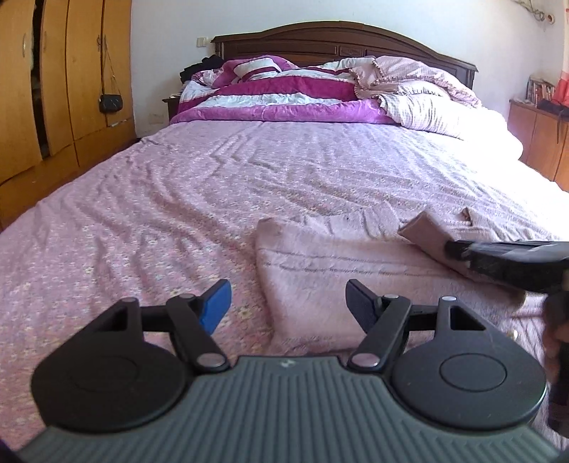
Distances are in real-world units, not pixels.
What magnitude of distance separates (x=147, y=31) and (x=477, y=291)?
9.221 ft

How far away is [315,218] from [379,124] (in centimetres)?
94.9

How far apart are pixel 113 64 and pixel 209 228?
2422 mm

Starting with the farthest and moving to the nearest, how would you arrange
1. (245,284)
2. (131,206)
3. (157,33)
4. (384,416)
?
(157,33), (131,206), (245,284), (384,416)

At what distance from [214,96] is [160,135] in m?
0.712

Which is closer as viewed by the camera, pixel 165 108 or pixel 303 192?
pixel 303 192

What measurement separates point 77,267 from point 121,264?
0.223 ft

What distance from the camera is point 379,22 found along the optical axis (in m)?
1.565

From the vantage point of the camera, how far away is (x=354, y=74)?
1.440 m

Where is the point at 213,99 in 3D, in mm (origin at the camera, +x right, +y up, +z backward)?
(-455, 729, -1454)

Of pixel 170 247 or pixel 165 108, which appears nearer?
pixel 170 247

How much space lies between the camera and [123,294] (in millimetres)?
218

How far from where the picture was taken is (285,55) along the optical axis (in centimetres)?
176.3

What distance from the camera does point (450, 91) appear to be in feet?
3.648

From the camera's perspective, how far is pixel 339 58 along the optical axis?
5.674 ft

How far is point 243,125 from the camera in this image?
1035 mm

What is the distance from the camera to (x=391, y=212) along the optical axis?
352 millimetres

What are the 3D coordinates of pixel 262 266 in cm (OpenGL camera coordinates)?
(-2.5, -4.6, -25.0)

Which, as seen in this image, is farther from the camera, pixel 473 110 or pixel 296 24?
pixel 296 24

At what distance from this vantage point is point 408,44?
1.585 m

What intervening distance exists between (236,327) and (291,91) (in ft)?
4.906

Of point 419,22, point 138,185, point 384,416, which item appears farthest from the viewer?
point 419,22

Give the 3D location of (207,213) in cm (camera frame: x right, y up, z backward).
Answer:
(-10.9, 0.7, -34.7)
